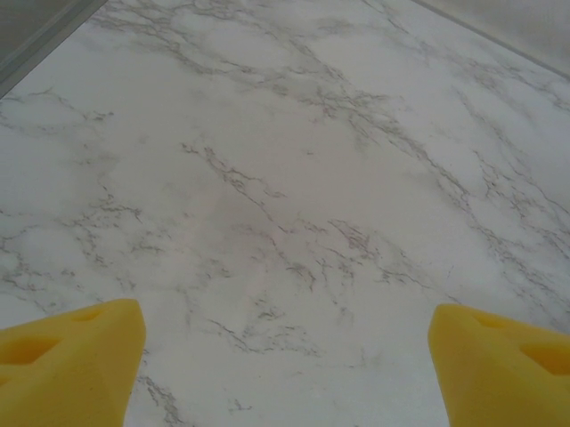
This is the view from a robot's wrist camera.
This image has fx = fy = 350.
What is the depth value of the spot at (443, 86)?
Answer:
I'd say 384 mm.
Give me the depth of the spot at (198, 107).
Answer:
Roughly 309 mm from the viewpoint.
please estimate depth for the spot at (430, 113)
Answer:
It's roughly 364 mm from the lens.
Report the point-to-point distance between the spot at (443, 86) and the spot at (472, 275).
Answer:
Best guess: 213 mm.
